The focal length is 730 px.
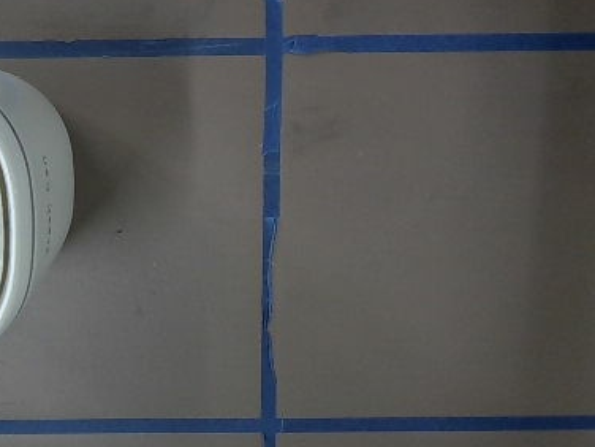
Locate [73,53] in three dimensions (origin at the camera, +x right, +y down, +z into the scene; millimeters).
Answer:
(-129, -99, 411)

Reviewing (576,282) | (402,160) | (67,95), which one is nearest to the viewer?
(67,95)

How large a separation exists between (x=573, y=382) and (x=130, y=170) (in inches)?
12.27

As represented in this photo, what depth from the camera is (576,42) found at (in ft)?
1.434

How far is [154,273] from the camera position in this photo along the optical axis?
1.468 ft

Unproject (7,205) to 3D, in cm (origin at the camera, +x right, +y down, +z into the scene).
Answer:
(-12.1, -0.7, 29.6)

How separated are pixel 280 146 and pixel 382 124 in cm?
6.1

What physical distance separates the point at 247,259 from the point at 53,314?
0.417 ft

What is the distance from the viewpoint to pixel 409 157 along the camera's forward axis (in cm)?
44.5

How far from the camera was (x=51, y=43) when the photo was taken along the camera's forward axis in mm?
408

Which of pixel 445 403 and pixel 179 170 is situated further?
pixel 445 403

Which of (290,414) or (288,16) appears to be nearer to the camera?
(288,16)

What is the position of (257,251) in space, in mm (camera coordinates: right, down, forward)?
(-25, 17, 450)

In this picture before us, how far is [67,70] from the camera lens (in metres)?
0.413

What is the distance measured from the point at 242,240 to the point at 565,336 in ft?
0.700

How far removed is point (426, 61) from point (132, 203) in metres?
0.193

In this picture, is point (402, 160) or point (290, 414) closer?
point (402, 160)

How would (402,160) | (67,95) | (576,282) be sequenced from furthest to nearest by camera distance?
(576,282)
(402,160)
(67,95)

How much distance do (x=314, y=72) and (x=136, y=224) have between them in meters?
0.140

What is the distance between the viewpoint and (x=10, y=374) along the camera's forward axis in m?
0.455

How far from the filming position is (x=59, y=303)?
447mm

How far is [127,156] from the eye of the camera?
428 mm

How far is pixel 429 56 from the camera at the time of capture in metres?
0.431
